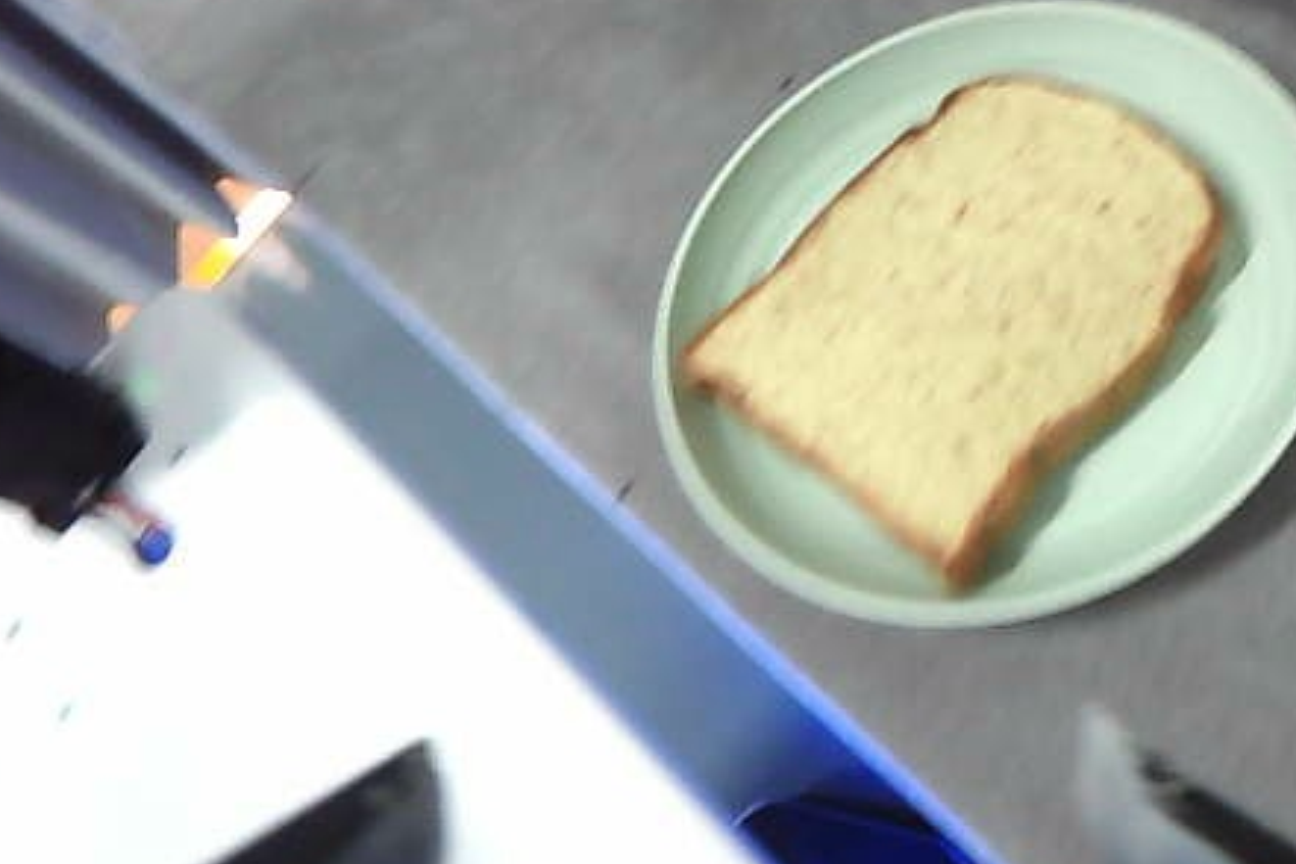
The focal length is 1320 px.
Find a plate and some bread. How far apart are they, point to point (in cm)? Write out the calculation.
Plate: at (1244, 365), depth ≈ 36.4 cm
Bread: at (983, 298), depth ≈ 37.8 cm
Gap across the image ≈ 7.2 cm
Depth gap = 37.8 − 36.4 = 1.4 cm
Total distance = √(gap across the image² + depth gap²) = √(7.2² + 1.4²) = 7.3 cm
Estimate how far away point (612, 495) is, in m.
0.434
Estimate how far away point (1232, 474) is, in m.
0.342
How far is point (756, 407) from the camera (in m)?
0.390
